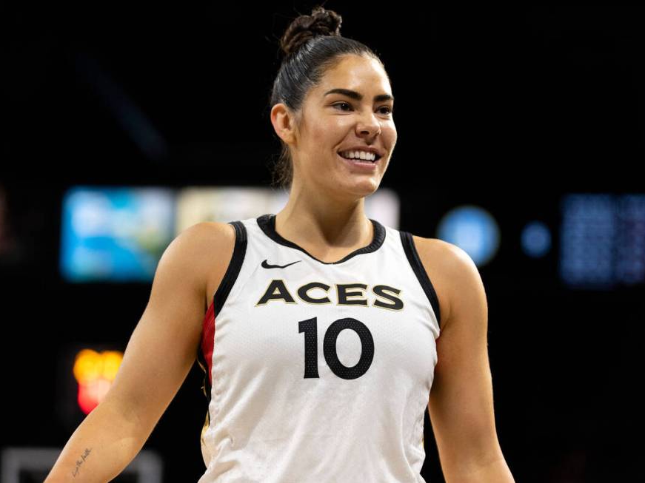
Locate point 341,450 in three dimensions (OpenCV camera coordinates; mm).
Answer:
(35, 402, 4008)

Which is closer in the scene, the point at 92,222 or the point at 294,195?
the point at 294,195

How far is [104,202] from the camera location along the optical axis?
53.3 ft

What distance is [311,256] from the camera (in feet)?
14.6

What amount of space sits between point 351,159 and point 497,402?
48.2ft

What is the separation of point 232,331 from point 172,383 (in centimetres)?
27

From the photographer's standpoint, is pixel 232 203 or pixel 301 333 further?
pixel 232 203

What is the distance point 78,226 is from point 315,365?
12.4 meters

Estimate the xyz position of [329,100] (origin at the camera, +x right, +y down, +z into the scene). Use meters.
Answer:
(0.02, -0.30, 4.43)

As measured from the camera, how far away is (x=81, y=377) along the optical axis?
51.8 feet

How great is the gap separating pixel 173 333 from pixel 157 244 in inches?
472

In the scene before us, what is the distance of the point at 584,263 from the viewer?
1575 cm

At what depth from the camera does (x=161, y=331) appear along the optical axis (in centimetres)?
431

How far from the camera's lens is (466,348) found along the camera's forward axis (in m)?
4.48

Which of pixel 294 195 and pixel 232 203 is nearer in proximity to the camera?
pixel 294 195

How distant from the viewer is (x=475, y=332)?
4.50 meters

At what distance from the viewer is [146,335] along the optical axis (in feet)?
14.1

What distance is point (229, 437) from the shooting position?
4.16m

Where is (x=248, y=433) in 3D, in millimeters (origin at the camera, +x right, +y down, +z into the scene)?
(-146, 379, 4117)

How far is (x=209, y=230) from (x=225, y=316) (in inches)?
11.2

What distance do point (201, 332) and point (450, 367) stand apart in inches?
21.5
